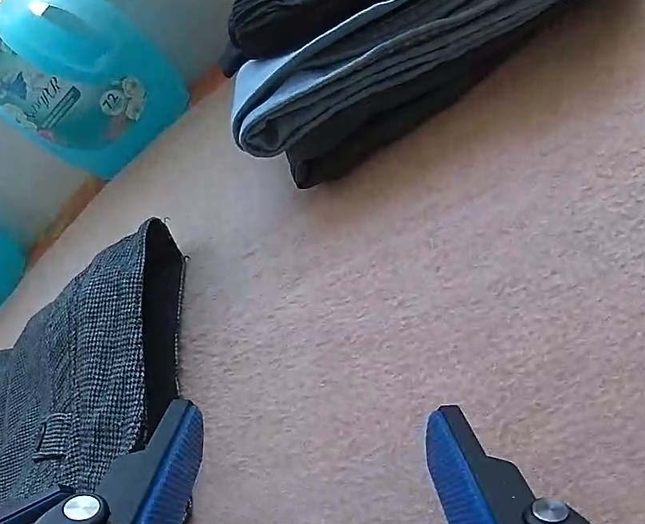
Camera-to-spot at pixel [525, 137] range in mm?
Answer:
191
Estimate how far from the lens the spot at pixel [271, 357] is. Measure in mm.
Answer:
209
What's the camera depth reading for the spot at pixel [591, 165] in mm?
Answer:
165
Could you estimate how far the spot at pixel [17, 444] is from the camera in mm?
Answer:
270
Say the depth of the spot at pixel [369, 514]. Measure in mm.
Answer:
146
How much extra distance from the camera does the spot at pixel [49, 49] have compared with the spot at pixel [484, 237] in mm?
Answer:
191
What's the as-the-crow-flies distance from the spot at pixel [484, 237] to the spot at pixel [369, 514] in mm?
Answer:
108
